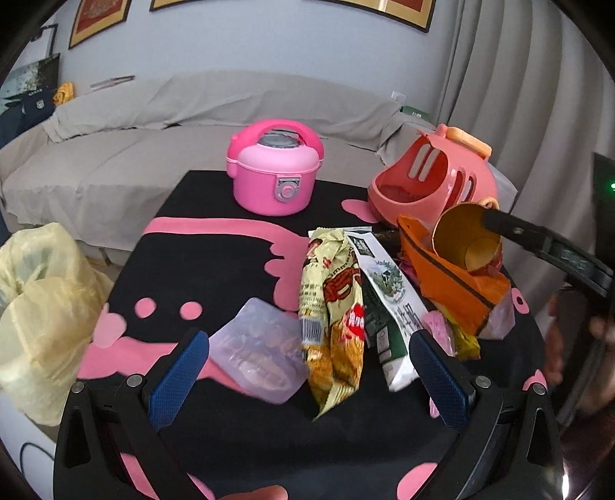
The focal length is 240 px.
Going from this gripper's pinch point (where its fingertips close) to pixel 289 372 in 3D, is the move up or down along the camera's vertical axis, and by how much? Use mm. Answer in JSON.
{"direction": "down", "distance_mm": 50}

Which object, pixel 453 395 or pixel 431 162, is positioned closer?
pixel 453 395

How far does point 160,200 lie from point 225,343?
507 millimetres

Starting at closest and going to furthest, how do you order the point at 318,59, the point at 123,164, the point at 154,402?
1. the point at 154,402
2. the point at 123,164
3. the point at 318,59

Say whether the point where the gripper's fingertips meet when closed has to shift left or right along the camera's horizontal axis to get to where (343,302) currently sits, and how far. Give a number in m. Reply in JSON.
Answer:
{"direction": "right", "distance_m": 0.024}

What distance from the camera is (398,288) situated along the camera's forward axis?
0.648ft

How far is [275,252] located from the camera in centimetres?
25.4

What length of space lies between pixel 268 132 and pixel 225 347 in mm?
254

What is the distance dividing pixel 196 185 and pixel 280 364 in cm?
29.4

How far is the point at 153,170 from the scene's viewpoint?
531 millimetres

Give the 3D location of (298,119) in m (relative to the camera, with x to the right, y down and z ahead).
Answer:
(-0.043, -0.613, 0.902)

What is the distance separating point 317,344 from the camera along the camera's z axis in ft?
0.499

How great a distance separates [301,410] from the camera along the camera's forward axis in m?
0.144

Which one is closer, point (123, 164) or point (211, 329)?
point (211, 329)

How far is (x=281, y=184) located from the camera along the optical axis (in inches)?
10.11

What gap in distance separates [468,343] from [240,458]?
0.203 meters

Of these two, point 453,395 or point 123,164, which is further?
point 123,164

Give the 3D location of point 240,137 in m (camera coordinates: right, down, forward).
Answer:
(-0.080, -0.144, 0.245)

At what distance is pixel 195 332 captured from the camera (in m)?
0.096

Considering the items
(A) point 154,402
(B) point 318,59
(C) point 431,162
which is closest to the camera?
(A) point 154,402

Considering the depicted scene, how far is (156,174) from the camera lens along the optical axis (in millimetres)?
519

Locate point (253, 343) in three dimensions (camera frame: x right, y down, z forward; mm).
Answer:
(-43, 65, 173)

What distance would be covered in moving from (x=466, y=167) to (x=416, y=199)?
16.5 centimetres

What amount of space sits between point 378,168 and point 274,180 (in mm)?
649

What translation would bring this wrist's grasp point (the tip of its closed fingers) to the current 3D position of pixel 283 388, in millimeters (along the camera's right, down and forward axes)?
(-18, 59, 23)

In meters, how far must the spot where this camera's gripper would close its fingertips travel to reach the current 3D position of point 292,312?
0.077

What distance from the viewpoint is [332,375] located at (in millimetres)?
137
